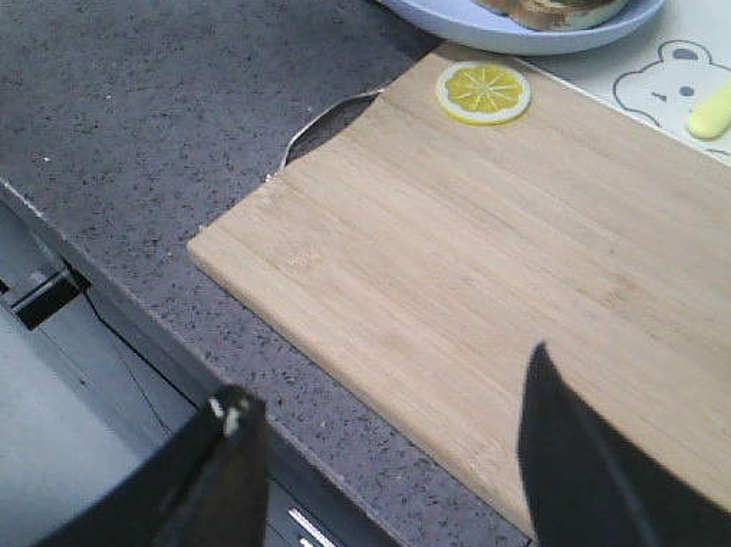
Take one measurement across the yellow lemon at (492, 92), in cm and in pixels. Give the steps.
Real size ≈ 5.8 cm
Opposite edges: (435, 92), (530, 92)
Size in pixels = 530 - 435 = 95 px
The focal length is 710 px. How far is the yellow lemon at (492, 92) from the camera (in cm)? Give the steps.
Depth = focal length × real size / size in pixels = 710 × 5.8 / 95 = 43.3 cm
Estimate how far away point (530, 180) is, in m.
0.396
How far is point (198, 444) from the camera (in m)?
0.091
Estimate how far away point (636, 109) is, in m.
0.452
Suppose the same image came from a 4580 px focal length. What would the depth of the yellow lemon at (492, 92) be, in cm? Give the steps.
Depth = focal length × real size / size in pixels = 4580 × 5.8 / 95 = 279.6 cm
